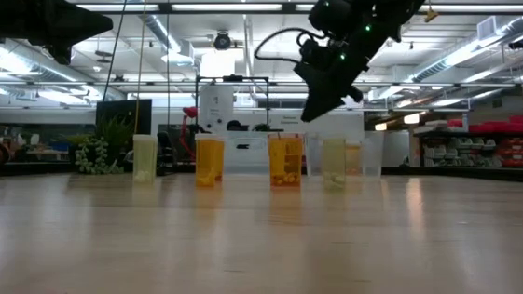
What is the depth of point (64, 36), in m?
0.422
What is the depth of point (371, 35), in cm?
48.6
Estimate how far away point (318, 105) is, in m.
0.537
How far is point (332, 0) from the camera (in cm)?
51.7
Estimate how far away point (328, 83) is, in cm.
48.2
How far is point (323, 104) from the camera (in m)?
0.533
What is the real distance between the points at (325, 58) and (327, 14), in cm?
7.3
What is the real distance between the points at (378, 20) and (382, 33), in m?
0.021
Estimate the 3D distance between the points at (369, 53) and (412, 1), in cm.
9.5
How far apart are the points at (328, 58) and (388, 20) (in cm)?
11.3
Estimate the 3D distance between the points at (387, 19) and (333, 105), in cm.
16.8
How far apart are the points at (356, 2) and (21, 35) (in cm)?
49.4
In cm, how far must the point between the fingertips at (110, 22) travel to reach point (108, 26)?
0.6
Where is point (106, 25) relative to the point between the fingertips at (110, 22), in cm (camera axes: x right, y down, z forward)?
-0.2, 0.6, -0.6
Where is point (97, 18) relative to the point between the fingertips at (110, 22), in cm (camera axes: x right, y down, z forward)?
-1.1, -0.1, -1.5
